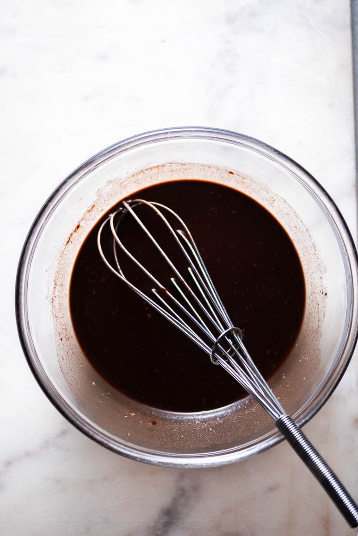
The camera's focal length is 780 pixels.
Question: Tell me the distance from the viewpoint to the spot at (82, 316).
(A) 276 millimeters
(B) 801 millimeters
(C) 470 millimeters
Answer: C

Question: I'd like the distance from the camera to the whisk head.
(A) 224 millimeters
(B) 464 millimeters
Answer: B

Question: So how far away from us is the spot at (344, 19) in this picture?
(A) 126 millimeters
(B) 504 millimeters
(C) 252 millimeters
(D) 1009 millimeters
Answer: B

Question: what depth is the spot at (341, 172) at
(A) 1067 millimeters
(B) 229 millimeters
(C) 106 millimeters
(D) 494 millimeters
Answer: D

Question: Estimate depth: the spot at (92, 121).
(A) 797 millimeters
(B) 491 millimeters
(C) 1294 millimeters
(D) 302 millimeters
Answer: B

